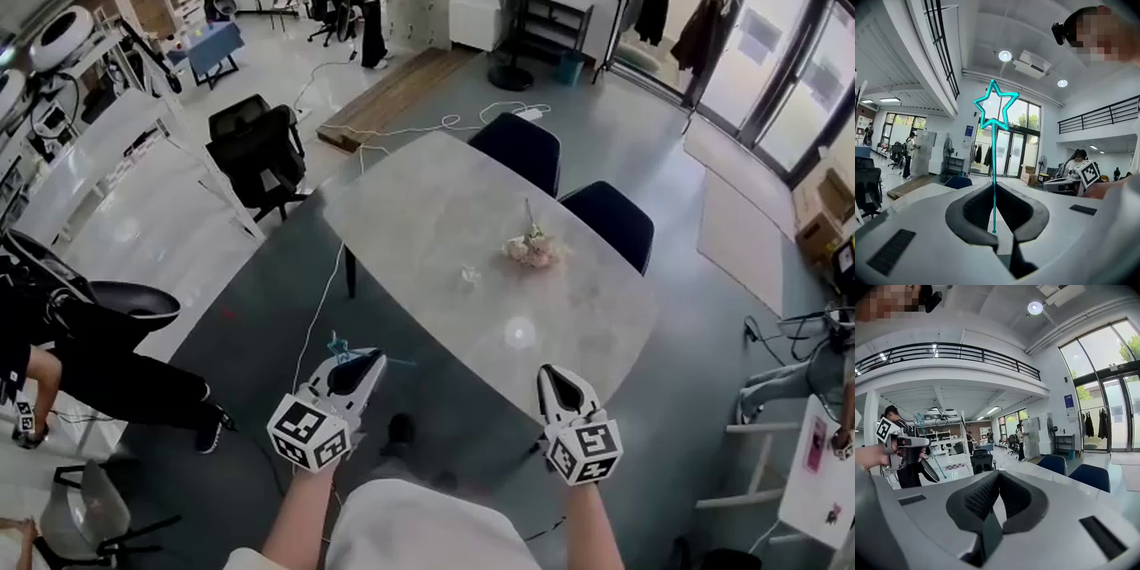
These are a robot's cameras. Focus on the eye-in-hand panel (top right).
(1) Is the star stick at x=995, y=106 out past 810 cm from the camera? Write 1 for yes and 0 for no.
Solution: 0
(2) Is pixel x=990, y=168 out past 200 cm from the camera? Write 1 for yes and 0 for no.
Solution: 1
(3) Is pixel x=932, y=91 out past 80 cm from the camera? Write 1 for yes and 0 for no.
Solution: 1
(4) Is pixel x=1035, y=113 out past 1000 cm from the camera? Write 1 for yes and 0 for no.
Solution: 0
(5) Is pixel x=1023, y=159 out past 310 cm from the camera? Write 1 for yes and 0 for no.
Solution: 1
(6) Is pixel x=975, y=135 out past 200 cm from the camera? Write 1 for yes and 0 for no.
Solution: 1
